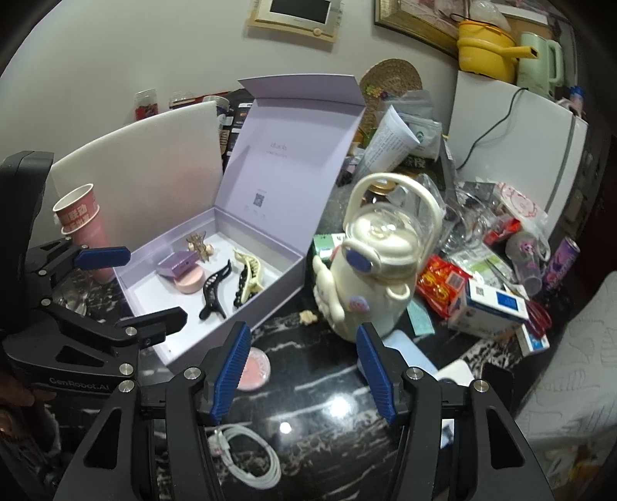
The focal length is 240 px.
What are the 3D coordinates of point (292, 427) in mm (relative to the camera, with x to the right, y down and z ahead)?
(-12, 175, 209)

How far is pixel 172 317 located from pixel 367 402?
222 millimetres

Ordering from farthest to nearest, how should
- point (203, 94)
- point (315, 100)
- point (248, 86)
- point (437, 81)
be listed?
point (437, 81)
point (203, 94)
point (248, 86)
point (315, 100)

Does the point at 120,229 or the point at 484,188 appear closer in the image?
the point at 120,229

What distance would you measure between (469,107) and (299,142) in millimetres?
723

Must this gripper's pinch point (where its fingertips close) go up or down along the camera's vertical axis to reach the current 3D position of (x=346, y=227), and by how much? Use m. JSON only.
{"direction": "up", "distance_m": 0.074}

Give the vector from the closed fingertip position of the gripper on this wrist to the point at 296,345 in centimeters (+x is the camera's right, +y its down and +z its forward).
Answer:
(-1.0, 6.7, 15.6)

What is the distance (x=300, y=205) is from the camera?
1.043 ft

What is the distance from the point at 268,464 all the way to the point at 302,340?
0.533 ft

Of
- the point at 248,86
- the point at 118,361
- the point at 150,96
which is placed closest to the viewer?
the point at 118,361

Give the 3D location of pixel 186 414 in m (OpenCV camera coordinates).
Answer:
(-0.036, 0.046, 0.055)

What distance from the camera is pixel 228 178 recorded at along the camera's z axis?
1.298 feet

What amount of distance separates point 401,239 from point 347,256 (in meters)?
0.053

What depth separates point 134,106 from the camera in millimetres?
362

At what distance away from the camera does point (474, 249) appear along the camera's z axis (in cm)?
40.4

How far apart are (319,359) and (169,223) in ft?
1.161

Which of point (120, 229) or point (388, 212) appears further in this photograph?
point (120, 229)

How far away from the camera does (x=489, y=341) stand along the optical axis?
0.277 m

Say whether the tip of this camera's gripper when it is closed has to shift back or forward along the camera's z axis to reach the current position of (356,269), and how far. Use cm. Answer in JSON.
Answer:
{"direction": "forward", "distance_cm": 8.5}

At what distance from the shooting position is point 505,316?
0.237 meters

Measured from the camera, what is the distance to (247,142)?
1.207 ft

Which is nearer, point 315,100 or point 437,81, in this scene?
point 315,100

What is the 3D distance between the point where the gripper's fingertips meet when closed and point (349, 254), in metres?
0.094

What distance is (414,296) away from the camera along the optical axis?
34.7 cm

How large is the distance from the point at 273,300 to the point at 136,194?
0.304 m

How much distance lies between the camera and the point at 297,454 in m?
0.185

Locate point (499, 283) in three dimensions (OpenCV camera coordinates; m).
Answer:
(0.373, 0.039, 0.339)
